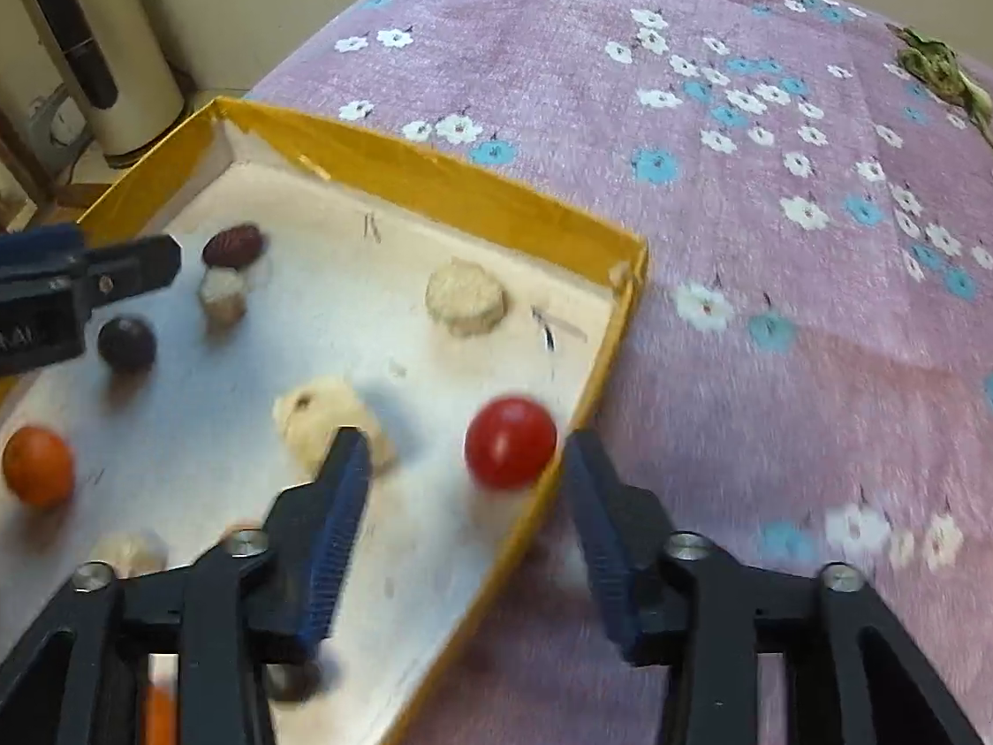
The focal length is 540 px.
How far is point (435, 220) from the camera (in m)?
0.23
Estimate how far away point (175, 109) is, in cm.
162.8
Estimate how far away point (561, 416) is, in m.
0.19
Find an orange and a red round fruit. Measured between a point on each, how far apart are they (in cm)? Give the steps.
Orange: pixel (35, 454), depth ~ 15.6 cm
Red round fruit: pixel (511, 438), depth ~ 15.7 cm
Offset across the image ~ 18.1 cm
Depth offset = 15.7 - 15.6 = 0.1 cm
Distance = sqrt(offset across the image**2 + depth offset**2) = sqrt(18.1**2 + 0.1**2) = 18.1 cm
